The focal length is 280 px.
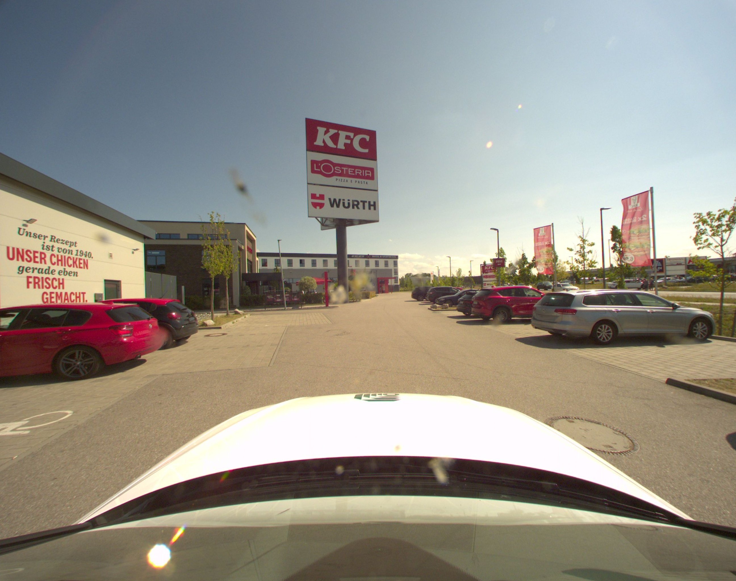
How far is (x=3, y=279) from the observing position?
905 centimetres

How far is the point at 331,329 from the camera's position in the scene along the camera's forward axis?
11.3m

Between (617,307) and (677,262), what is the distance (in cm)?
5606

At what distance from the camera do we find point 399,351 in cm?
694

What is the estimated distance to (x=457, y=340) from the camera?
8.46 meters

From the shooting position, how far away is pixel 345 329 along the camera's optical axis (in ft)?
36.6

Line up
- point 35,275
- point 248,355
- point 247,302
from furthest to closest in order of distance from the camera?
point 247,302
point 35,275
point 248,355

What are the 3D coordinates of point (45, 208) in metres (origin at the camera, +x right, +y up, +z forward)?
(-12.65, 3.05, 10.62)

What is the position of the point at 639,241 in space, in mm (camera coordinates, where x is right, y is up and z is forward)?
(14558, 2567, 15047)

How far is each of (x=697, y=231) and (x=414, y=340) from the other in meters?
13.0

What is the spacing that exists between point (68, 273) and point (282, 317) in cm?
940

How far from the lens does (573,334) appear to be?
7334 millimetres

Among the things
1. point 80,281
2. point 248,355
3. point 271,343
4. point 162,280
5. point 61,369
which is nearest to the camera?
point 61,369

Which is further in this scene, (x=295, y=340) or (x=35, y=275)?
(x=35, y=275)

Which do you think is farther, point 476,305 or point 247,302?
point 247,302

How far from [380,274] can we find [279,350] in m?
67.8

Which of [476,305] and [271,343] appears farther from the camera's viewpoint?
[476,305]

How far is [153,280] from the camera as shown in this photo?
18379 mm

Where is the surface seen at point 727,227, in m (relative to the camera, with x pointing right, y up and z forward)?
(13.95, 2.39, 10.83)

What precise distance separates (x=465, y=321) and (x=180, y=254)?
28.1 metres

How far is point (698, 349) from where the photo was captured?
253 inches

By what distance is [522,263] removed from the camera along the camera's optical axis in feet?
83.4

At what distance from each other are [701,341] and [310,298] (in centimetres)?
2823
